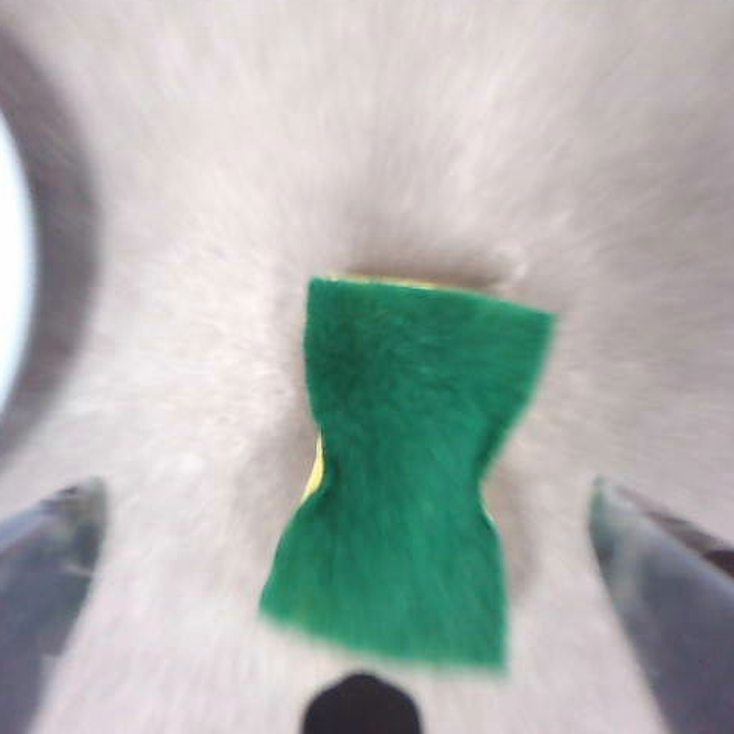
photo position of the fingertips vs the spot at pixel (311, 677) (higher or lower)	Higher
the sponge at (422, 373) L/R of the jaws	Right
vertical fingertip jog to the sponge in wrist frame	Up 5 millimeters
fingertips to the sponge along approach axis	49 millimeters
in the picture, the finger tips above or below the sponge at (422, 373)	Below
